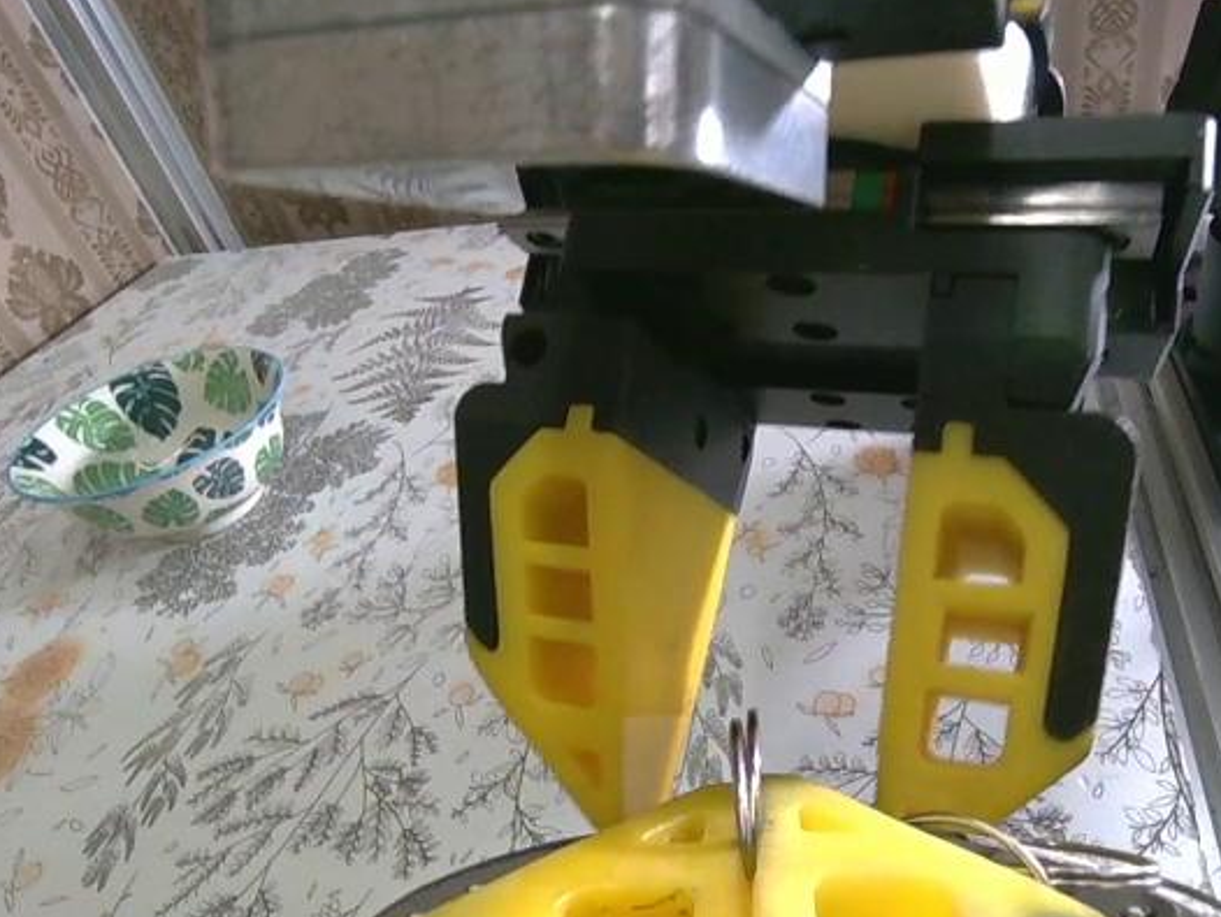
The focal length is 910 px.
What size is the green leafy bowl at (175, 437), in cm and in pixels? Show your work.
Actual size ≈ 11.9 cm
Edges: (24, 442), (282, 442)
Size in pixels = 282 − 24 = 258 px
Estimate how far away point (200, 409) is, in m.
0.469
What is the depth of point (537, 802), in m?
0.287
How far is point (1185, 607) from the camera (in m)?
0.307
